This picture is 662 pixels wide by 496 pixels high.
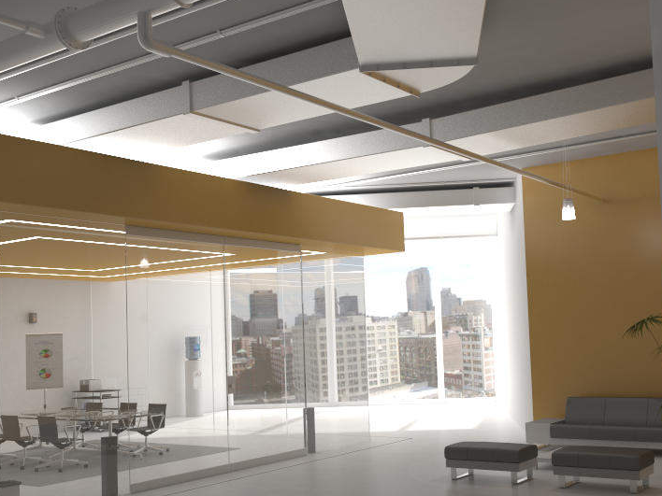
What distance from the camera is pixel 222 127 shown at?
908 cm

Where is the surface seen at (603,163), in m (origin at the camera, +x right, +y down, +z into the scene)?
(4.27, -1.32, 12.88)

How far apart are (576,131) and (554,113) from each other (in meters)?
0.73

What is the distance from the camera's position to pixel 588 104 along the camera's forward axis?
859cm

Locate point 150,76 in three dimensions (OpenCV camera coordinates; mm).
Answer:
(-1818, -1729, 8545)

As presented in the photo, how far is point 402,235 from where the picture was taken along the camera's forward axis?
1465cm

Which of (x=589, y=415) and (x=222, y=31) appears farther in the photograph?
(x=589, y=415)

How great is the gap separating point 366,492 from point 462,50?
17.0 feet

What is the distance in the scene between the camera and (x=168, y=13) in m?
6.93

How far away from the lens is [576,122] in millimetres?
9033

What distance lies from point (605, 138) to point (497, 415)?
7923 mm

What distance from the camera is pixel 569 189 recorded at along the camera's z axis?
11.6 metres

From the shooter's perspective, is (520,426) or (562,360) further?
(520,426)

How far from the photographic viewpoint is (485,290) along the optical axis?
21.5m

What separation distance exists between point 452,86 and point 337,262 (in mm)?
5288

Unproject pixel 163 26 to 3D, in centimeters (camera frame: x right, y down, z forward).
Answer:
(-143, -189, 725)

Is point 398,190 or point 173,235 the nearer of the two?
point 173,235

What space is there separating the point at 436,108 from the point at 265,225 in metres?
3.11

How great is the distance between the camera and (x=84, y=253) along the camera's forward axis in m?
9.88

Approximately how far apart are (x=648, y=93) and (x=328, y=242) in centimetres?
585

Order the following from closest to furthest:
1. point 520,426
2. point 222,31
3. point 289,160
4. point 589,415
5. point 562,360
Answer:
point 222,31 < point 289,160 < point 589,415 < point 562,360 < point 520,426

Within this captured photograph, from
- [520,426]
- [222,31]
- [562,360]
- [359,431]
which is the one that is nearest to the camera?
[222,31]

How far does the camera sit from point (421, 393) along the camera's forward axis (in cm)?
2146
